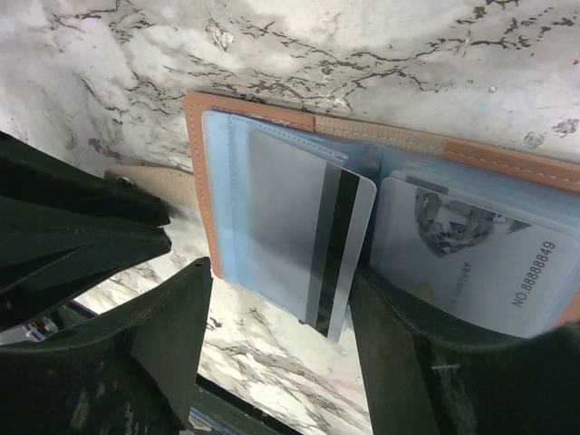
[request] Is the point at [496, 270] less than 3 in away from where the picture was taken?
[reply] no
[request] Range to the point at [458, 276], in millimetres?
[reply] Estimated at 111 mm.
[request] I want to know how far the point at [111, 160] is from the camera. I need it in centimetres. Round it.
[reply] That's 20 cm.
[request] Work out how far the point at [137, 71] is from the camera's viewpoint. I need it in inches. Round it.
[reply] I'd estimate 6 in.
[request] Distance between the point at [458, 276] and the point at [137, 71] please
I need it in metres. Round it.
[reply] 0.15 m
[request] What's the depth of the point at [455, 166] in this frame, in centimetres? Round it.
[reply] Depth: 11 cm.
